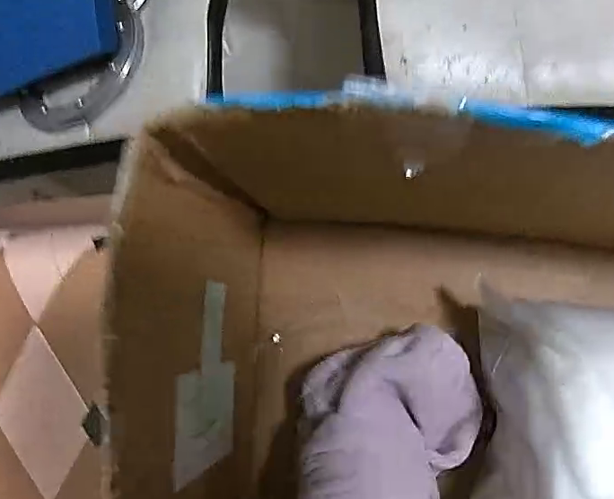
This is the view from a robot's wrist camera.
What's the depth to the point at (465, 281)? Measure in cm.
=> 18.1 centimetres
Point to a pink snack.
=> Not in frame
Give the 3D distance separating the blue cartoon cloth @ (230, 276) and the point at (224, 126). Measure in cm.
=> No blue cartoon cloth in view
depth from camera for the point at (516, 258)
Measure in cm.
=> 17.9 centimetres
